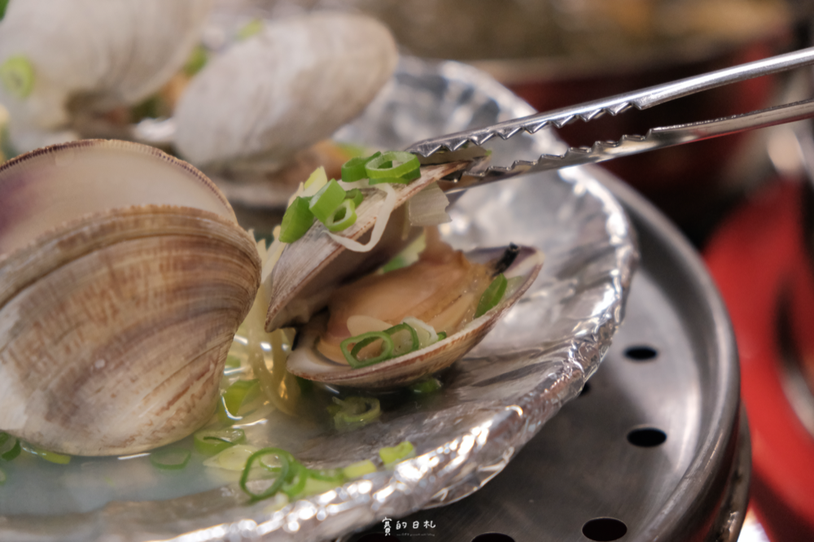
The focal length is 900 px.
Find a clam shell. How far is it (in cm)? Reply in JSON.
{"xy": [422, 356], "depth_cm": 17.8}
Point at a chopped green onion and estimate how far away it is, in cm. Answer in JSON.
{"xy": [395, 167], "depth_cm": 18.8}
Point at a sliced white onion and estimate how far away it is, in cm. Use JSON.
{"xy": [376, 227], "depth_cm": 18.3}
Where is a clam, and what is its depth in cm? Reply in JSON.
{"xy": [388, 296], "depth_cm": 19.6}
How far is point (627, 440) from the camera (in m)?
0.199
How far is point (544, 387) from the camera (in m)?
0.180
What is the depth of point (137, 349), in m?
0.170
